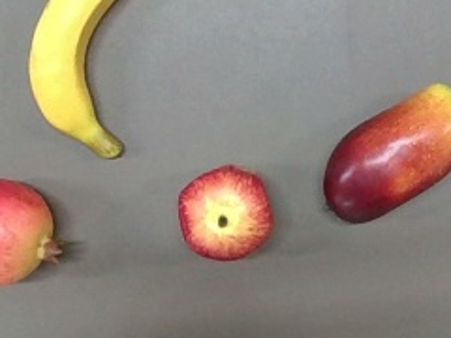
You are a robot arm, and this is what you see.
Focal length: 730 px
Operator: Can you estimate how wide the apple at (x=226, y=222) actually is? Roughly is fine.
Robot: ~6 centimeters.
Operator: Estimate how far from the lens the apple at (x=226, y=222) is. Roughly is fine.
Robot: ~50 centimeters.
